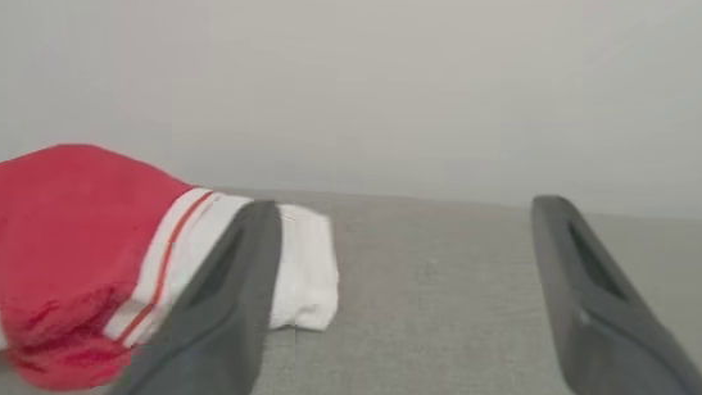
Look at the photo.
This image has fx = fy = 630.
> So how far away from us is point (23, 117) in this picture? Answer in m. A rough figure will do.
I'd say 0.72 m.
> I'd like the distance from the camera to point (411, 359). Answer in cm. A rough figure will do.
Close to 35 cm.
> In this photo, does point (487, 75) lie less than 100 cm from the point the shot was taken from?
Yes.
